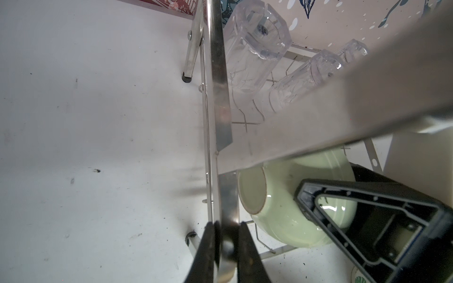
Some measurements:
The bowl at (282, 208) is located 5cm from the end effector's fingertips.
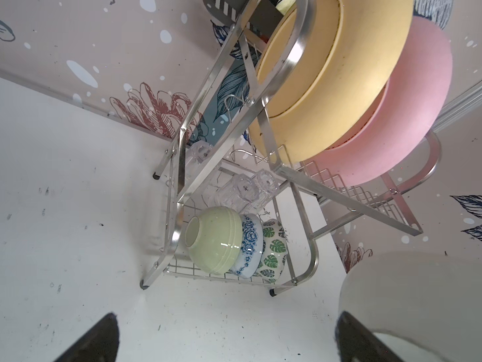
The green bowl at (213, 241) is located 26cm from the end effector's fingertips.
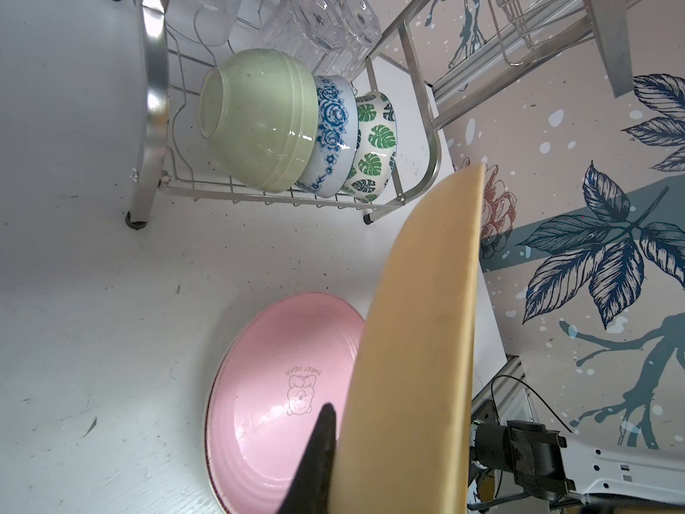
The leaf-print bowl at (374, 142) is located 26cm from the end effector's fingertips.
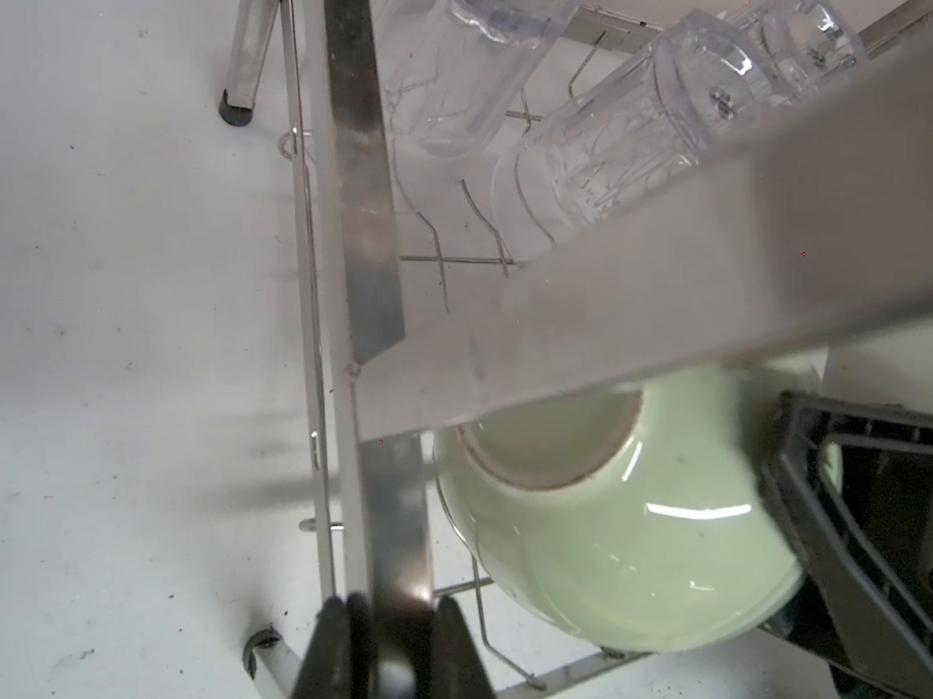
The pale green bowl at (599, 543) is located 6cm from the end effector's fingertips.
